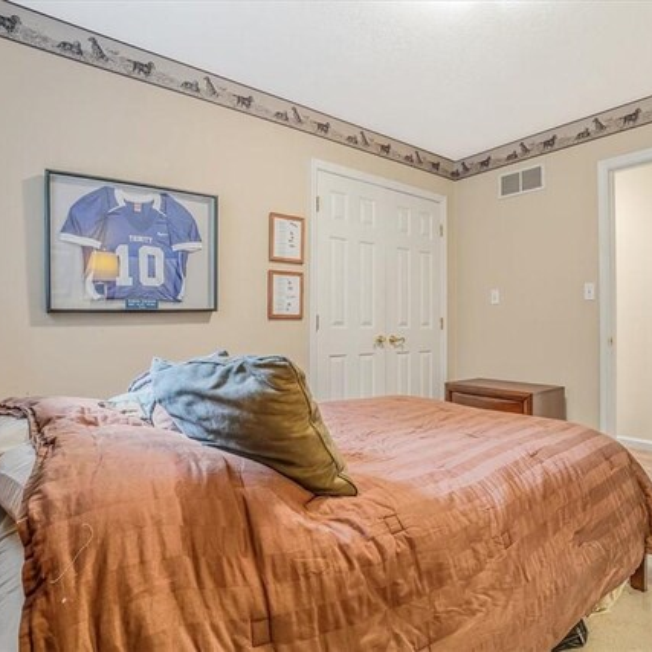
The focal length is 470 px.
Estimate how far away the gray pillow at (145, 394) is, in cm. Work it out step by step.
Opposite edges: (142, 415), (225, 350)
True span: about 34.8 cm
Apparent span = sqrt((225 - 142)^2 + (415 - 350)^2) = 105 px
Distance = focal length * true span / apparent span = 470 * 34.8 / 105 = 155.8 cm
